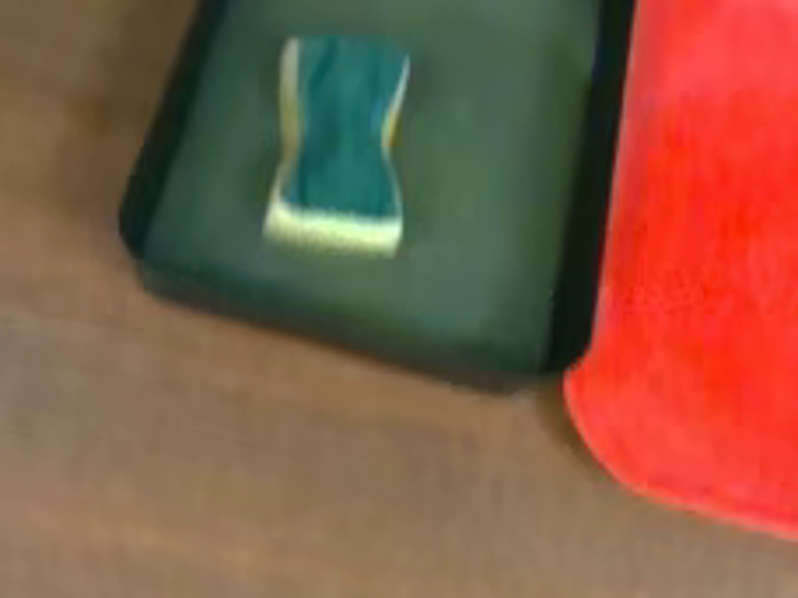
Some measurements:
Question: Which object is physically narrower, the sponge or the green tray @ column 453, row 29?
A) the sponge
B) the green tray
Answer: A)

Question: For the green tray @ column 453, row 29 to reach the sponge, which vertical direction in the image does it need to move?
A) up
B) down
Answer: B)

